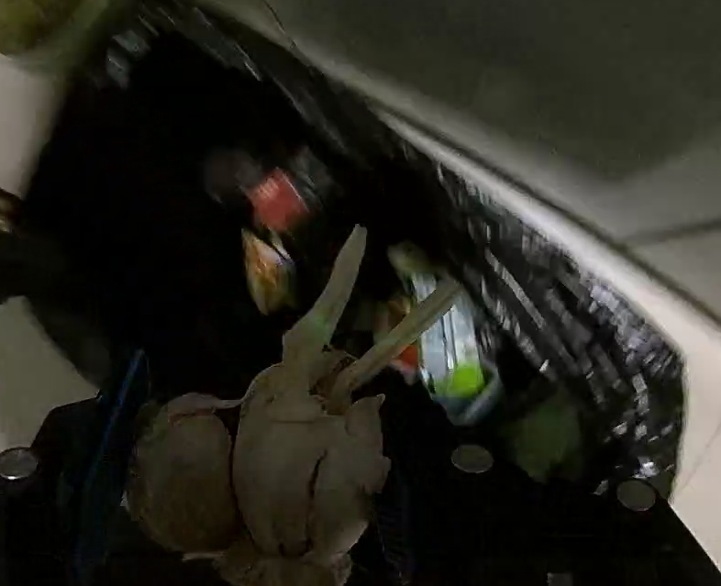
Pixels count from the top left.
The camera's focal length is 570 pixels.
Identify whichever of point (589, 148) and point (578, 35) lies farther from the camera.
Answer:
point (589, 148)
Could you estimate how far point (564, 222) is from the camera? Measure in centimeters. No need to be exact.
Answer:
59
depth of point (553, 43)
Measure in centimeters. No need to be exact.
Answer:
24
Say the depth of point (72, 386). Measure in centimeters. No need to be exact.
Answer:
69
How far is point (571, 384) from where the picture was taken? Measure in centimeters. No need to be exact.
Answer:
26
